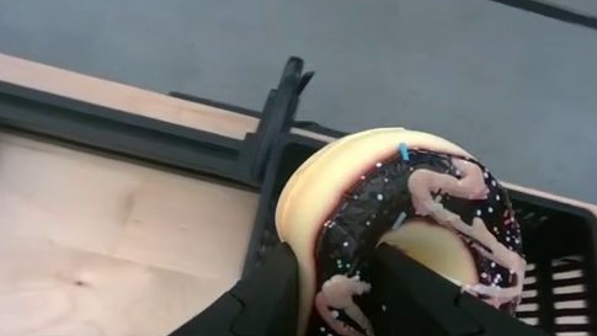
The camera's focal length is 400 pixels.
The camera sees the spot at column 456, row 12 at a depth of 1.6 m.
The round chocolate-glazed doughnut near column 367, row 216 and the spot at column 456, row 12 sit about 1.8 m from each other.
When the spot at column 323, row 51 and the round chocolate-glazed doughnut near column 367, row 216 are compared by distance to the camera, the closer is the round chocolate-glazed doughnut near column 367, row 216.
